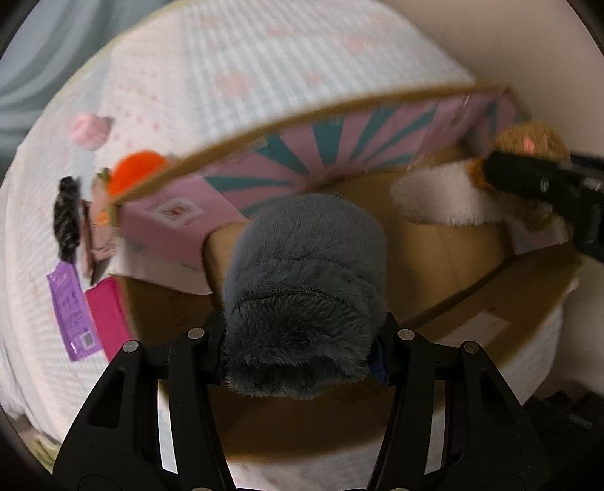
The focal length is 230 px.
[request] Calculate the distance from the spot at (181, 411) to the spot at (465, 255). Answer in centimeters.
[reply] 22.2 centimeters.
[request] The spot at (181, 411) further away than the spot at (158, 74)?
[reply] No.
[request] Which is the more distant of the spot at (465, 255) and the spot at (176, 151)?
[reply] The spot at (176, 151).
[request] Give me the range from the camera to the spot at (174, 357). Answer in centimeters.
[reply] 6.1 centimeters.
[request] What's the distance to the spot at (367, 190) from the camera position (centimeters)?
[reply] 18.3 centimeters.
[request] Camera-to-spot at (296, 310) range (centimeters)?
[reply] 7.1 centimeters.
